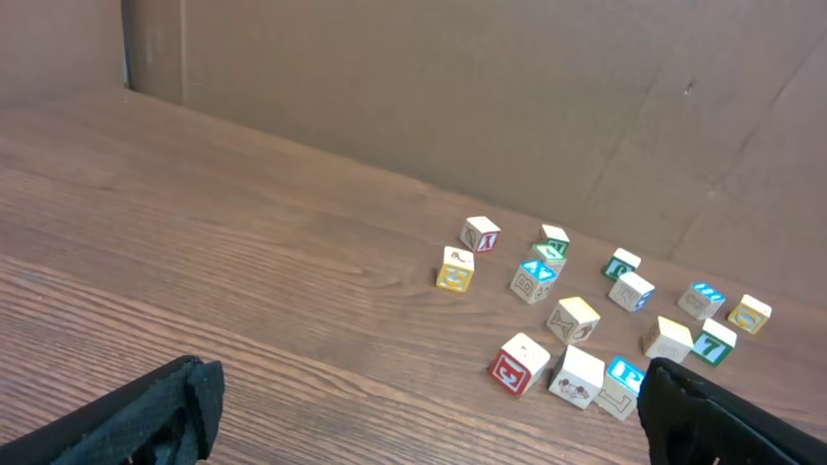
With scissors working up from the picture's bottom, which of the yellow cube @ (458, 258) or the butterfly cube @ (521, 361) do they reach first?
=> the butterfly cube
In image coordinates where y increases downward, which object has the bigger y value: the butterfly cube @ (521, 361) or the yellow cube @ (458, 258)?
=> the butterfly cube
